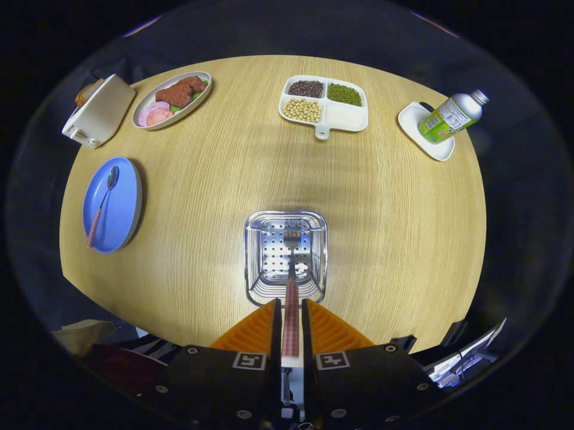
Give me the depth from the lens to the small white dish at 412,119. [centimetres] Roughly 28.8 cm from the viewpoint.
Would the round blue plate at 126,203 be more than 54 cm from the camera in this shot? No
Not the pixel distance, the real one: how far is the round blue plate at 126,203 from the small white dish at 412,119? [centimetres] About 57.6 cm, straight-line.
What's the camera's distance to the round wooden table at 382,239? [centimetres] 26.7 cm or so.
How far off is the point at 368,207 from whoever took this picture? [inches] Its depth is about 10.8 in.
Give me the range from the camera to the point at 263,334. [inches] 3.5 in or so.
